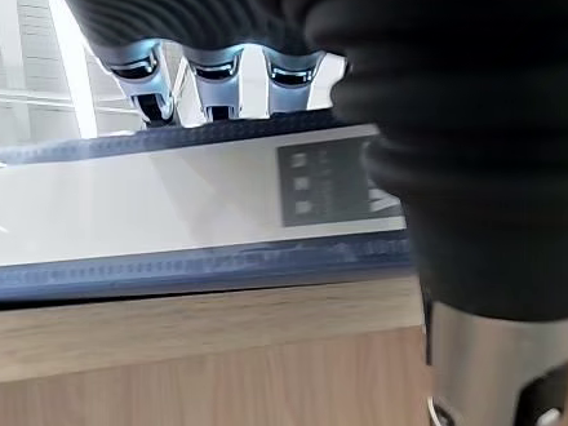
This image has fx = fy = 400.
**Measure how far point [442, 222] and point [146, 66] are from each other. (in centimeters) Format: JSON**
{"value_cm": 8.9}

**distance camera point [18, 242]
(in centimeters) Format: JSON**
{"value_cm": 8.6}

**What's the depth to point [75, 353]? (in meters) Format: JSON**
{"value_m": 0.092}

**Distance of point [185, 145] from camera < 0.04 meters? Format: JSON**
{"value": false}

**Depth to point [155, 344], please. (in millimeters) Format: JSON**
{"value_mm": 100}

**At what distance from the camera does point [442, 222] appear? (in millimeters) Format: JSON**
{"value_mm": 65}

